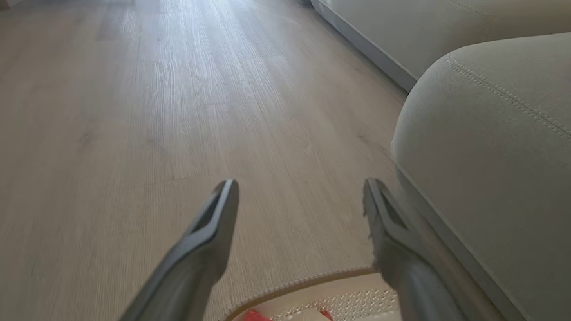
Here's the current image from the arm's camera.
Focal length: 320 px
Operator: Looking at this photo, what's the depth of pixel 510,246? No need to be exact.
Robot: about 39cm
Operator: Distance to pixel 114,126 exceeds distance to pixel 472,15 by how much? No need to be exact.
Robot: about 18cm
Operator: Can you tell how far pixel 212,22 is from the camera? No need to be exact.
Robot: about 149cm
